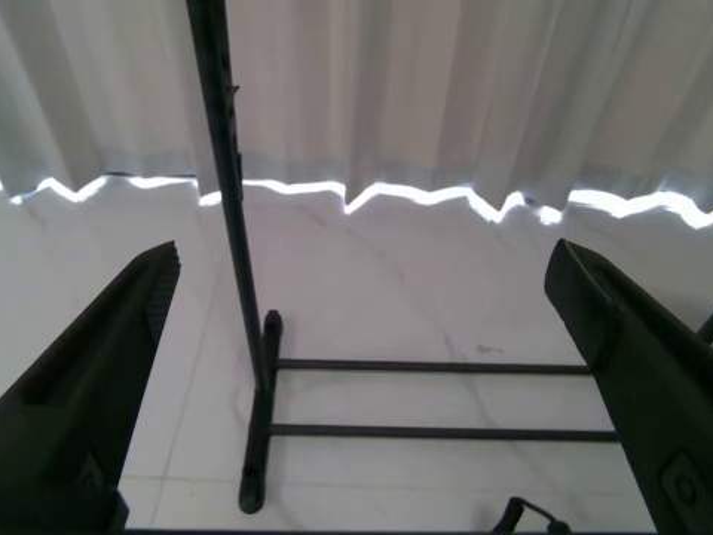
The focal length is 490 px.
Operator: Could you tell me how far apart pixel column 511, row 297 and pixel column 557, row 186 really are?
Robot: around 405 mm
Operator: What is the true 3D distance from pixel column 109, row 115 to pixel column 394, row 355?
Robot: around 989 mm
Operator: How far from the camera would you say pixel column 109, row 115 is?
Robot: around 1248 mm
